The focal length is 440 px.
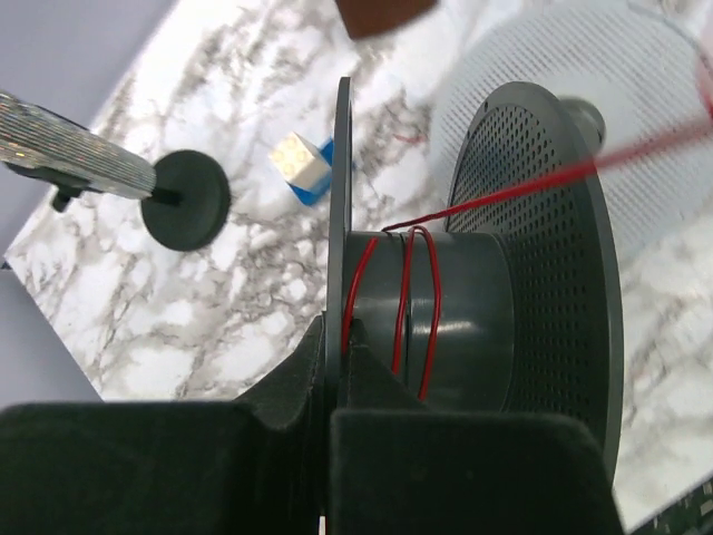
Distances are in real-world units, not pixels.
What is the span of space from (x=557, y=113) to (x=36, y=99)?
57.8cm

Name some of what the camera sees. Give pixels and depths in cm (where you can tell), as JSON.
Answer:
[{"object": "red cable", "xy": [403, 313]}, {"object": "dark spool", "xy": [468, 323], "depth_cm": 15.9}]

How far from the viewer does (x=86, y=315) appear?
550 mm

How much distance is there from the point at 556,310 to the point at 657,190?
23.2cm

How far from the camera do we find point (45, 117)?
26.6 centimetres

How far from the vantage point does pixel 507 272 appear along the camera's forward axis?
0.551 feet

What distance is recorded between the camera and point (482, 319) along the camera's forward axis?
15.9 cm

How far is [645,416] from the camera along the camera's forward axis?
1.180 feet

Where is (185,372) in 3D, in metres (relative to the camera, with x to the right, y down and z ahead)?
(-0.201, 0.116, 0.502)

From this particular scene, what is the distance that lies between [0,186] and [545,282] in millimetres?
654

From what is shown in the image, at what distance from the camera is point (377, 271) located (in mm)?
163

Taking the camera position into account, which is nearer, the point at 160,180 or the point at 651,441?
the point at 651,441

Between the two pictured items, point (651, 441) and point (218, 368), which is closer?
point (651, 441)

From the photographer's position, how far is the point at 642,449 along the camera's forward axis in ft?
1.18

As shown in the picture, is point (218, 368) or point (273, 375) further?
point (218, 368)

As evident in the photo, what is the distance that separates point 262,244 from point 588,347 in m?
0.40

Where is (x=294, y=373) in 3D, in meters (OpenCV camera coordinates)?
(-0.014, 0.022, 0.095)

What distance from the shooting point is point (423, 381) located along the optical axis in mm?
155
